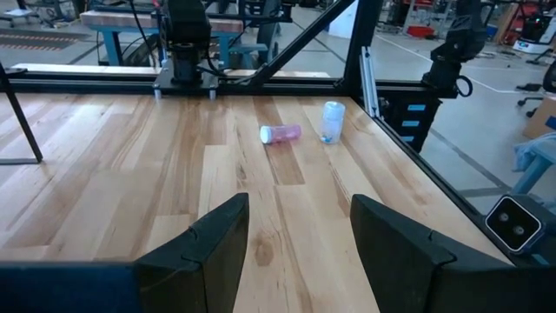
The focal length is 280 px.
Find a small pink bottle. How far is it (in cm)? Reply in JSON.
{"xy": [274, 134], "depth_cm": 43.7}
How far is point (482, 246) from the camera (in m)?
0.30
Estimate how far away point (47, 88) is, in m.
0.53
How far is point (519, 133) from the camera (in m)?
2.57
